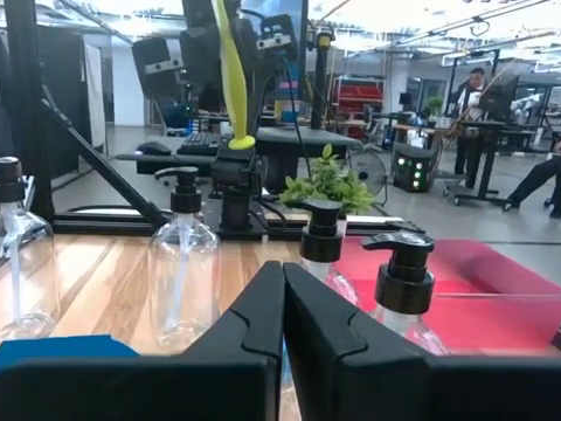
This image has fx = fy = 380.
Compute the depth of point (428, 201) in camera coordinates.
A. 7.15 m
B. 10.82 m
C. 16.39 m
D. 4.72 m
Answer:
D.
Given point (329, 255) and point (368, 49), return the one closer to the camera.
A. point (329, 255)
B. point (368, 49)
Answer:
A.
Looking at this photo, what's the depth of point (345, 89)?
A. 5.09 m
B. 1.64 m
C. 8.98 m
D. 2.89 m
Answer:
A.
What's the as-the-crow-flies distance from point (237, 313) to point (368, 49)?
A. 5.54 m
B. 11.64 m
C. 24.43 m
Answer:
A.
